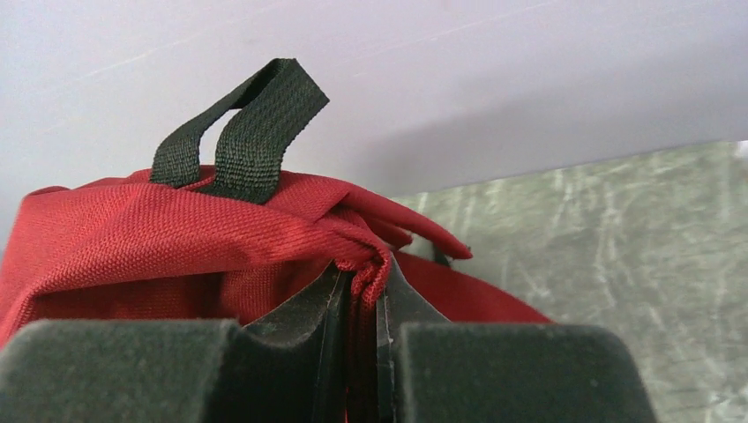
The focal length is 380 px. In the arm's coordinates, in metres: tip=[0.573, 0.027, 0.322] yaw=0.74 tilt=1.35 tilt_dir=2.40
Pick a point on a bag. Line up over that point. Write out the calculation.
Bag: at (188, 240)
Where the gripper would land: (366, 257)
Error right in the picture ~ -0.018 m
Error up in the picture ~ -0.015 m, after correcting for the viewing angle (in raw pixels, the point is above the landing spot)
Picture right, in the arm's axes = (cos(yaw), sin(yaw)) = (cos(0.74), sin(0.74)) = (0.738, 0.674)
Picture up, in the arm's axes = (-sin(yaw), cos(yaw)) = (-0.674, 0.738)
Move = error right * picture right + error up * picture up = -0.018 * (0.738, 0.674) + (-0.015) * (-0.674, 0.738) = (-0.003, -0.023) m
Target = tip + move = (0.573, 0.027) + (-0.003, -0.023) = (0.570, 0.004) m
Length of the move = sqrt((-0.003)**2 + (-0.023)**2) = 0.023 m
Lined up before moving (within 0.02 m)? 0.023 >= 0.02, so no
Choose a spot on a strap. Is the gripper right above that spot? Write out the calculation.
Strap: at (279, 97)
Where the gripper would land: (366, 257)
Error right in the picture ~ -0.009 m
Error up in the picture ~ 0.039 m
Picture right, in the arm's axes = (cos(yaw), sin(yaw)) = (cos(0.74), sin(0.74)) = (0.738, 0.674)
Picture up, in the arm's axes = (-sin(yaw), cos(yaw)) = (-0.674, 0.738)
Move = error right * picture right + error up * picture up = -0.009 * (0.738, 0.674) + 0.039 * (-0.674, 0.738) = (-0.033, 0.023) m
Target = tip + move = (0.573, 0.027) + (-0.033, 0.023) = (0.540, 0.050) m
Length of the move = sqrt((-0.033)**2 + 0.023**2) = 0.040 m
Lined up (within 0.02 m)? 0.040 >= 0.02, so no
